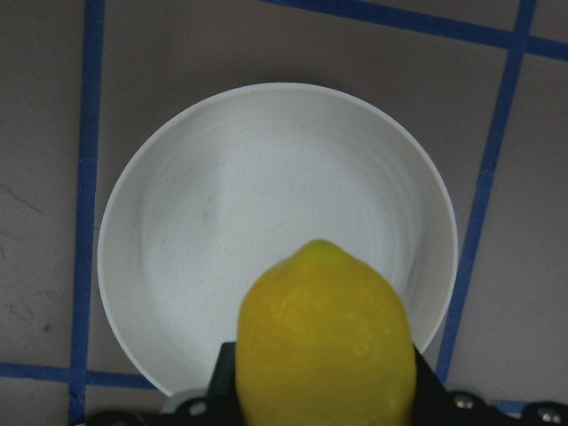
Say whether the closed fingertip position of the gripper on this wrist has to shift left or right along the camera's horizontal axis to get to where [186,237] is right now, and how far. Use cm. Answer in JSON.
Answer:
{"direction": "left", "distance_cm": 6.9}

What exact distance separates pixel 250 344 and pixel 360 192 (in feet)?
0.431

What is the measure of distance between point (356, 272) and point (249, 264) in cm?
11.2

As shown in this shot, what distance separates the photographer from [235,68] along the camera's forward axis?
225 millimetres

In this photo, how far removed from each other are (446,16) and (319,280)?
178mm

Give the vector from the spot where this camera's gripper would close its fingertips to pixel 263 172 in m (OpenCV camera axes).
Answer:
(-0.025, -0.082, 0.075)

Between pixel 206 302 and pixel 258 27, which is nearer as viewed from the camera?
pixel 258 27

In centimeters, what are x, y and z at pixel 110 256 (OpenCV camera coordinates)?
(-9.3, 2.3, 21.9)

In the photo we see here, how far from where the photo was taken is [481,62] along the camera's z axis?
236 millimetres

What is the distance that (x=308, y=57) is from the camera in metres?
0.227

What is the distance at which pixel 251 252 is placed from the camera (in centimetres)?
24.6

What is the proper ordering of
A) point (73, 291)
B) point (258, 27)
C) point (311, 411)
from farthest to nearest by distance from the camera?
point (73, 291) > point (258, 27) > point (311, 411)

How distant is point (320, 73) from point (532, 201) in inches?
6.11

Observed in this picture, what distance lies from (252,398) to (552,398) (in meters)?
0.272

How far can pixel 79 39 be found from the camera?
214 millimetres

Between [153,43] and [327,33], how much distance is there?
0.306ft

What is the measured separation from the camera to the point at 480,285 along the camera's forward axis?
268 mm

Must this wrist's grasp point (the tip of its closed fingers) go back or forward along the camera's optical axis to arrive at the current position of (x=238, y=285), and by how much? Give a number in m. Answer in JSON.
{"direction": "forward", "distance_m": 0.089}

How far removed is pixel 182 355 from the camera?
247mm

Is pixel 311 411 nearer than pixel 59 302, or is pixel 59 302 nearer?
pixel 311 411

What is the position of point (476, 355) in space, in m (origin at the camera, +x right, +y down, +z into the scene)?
(0.130, 0.096, 0.280)

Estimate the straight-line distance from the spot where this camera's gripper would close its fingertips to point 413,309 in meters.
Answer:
0.114

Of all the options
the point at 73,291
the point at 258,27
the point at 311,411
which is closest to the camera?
the point at 311,411

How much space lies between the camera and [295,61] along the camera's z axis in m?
0.227

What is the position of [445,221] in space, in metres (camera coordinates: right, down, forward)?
(0.091, 0.004, 0.233)

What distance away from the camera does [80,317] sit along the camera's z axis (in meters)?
0.248
